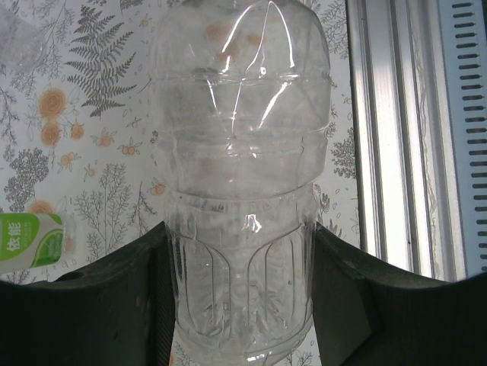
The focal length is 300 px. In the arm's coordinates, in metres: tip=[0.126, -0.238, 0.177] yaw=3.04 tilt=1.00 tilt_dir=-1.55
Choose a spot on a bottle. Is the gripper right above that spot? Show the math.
Bottle: pixel (34, 239)
Where the gripper would land: (243, 221)
Offset right in the image: about -0.234 m
Offset up in the image: about -0.020 m
Image right, in the arm's axes = (cos(yaw), sin(yaw)) = (cos(3.04), sin(3.04)) = (-0.995, 0.101)
Image up, in the arm's axes = (-sin(yaw), cos(yaw)) = (-0.101, -0.995)
Move = offset right * image right + offset up * image up = -0.234 * (-0.995, 0.101) + (-0.020) * (-0.101, -0.995) = (0.235, -0.004) m
New position = tip + move = (0.126, -0.238) + (0.235, -0.004) = (0.361, -0.242) m
Distance to move = sqrt(0.235^2 + (-0.004)^2) = 0.235 m
Lined up (within 0.02 m)? 0.235 >= 0.02, so no
